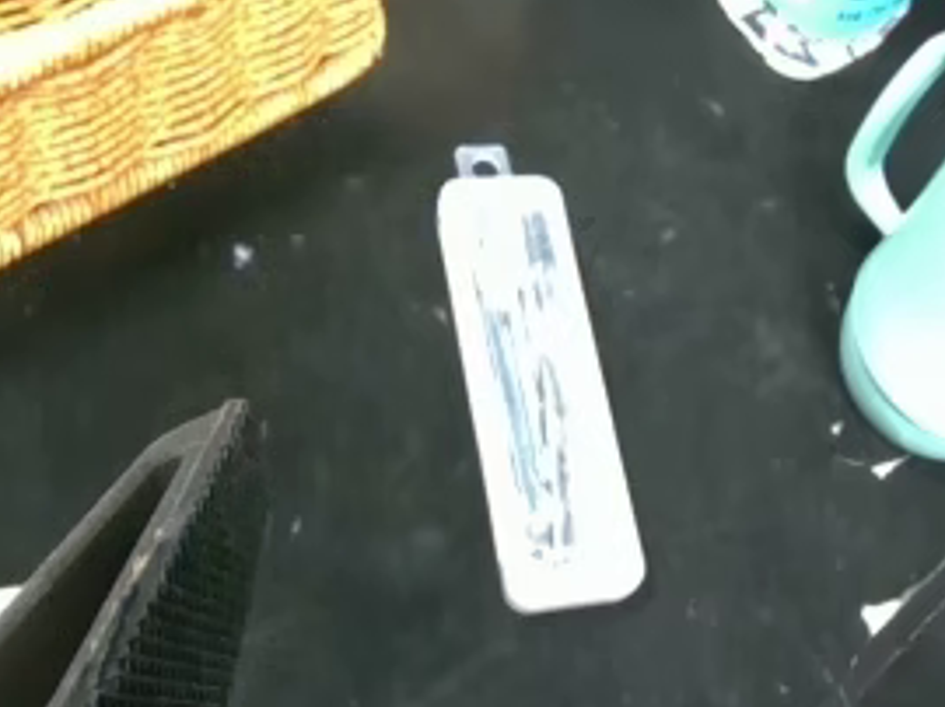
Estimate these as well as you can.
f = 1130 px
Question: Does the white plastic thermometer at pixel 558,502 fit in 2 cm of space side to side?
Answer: nope

